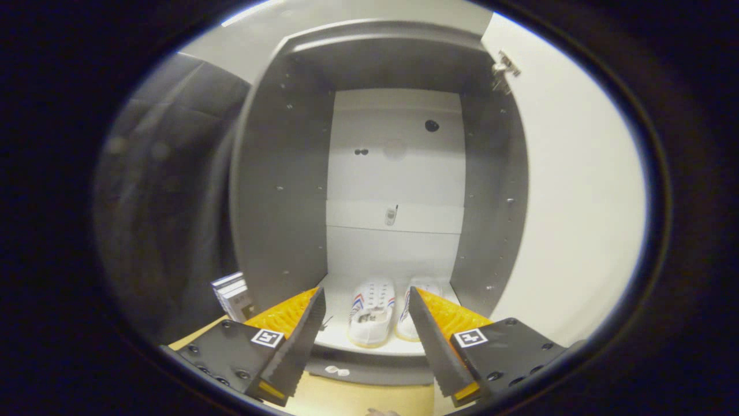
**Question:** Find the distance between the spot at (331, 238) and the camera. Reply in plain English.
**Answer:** In this image, the depth of the spot at (331, 238) is roughly 48 cm.

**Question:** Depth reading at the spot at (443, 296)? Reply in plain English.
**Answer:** The spot at (443, 296) sits 39 cm from the camera.

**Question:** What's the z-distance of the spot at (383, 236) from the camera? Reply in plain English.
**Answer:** The z-distance from the camera to the spot at (383, 236) is 46 cm.

